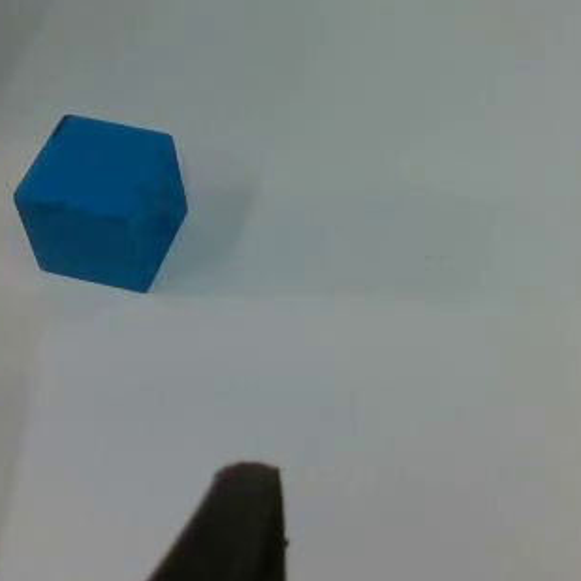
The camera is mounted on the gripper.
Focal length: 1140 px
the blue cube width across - 0.073 meters
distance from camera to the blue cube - 0.449 meters
